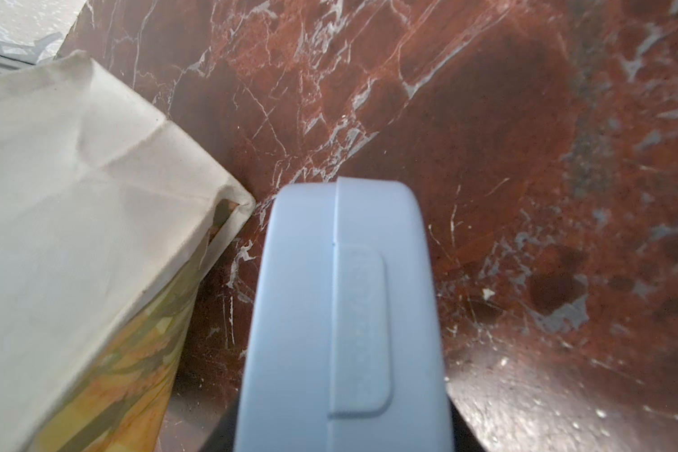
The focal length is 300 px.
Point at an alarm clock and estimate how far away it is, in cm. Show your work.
Position in the image: (339, 316)
Opposite edges: (252, 318), (436, 318)
Span in pixels = 436 - 252 = 184 px
True span ≈ 3.8 cm
Depth = focal length * true span / span in pixels = 300 * 3.8 / 184 = 6.2 cm
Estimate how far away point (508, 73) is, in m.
0.122
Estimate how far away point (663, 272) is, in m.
0.095
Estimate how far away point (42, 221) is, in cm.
13.1
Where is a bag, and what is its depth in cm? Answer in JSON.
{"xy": [35, 223], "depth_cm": 12.9}
